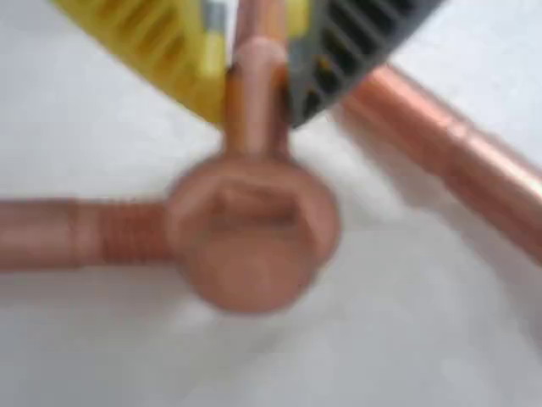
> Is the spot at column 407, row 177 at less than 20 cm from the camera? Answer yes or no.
Yes
